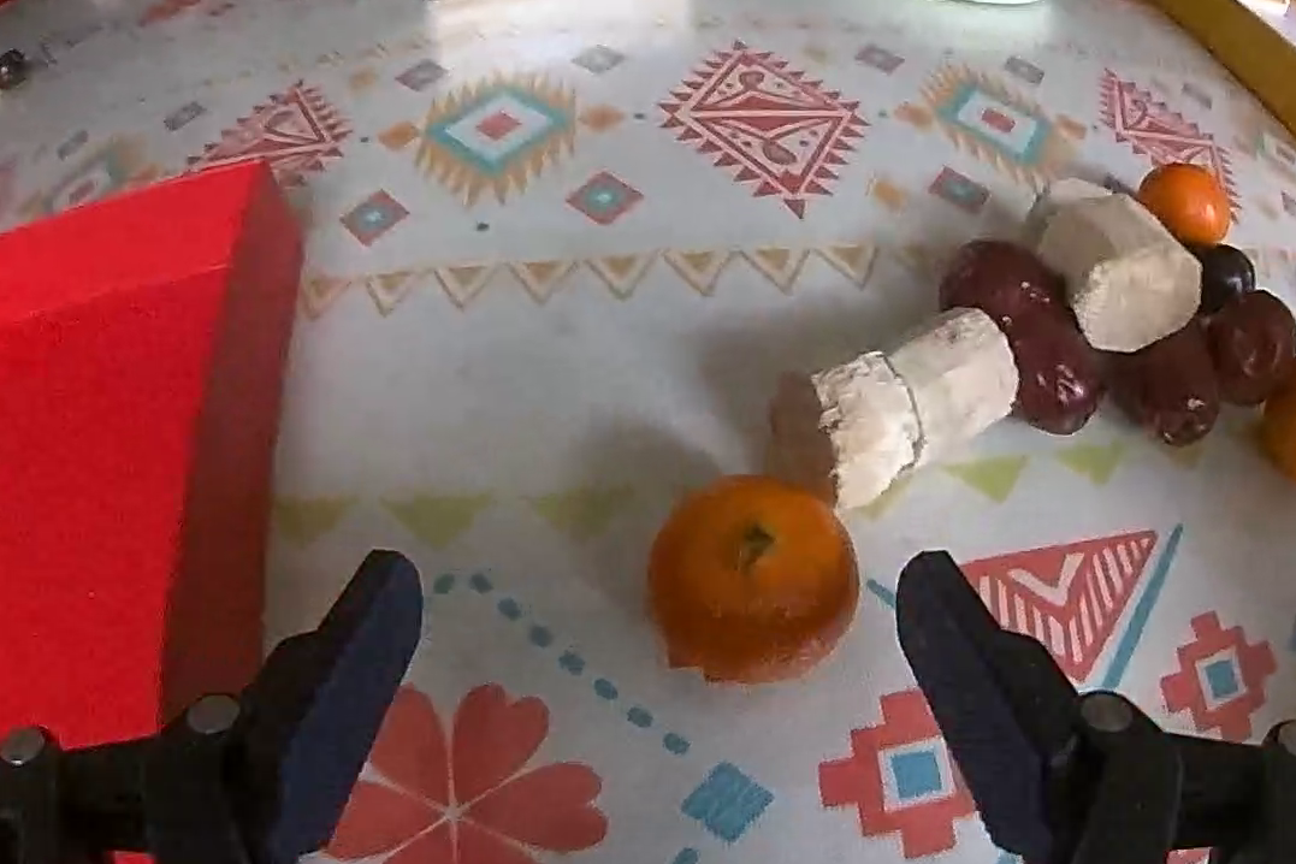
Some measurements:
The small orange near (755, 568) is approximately three centimetres in width.
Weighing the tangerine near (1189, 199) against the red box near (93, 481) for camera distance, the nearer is the red box.
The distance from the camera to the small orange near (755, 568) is eleven centimetres.
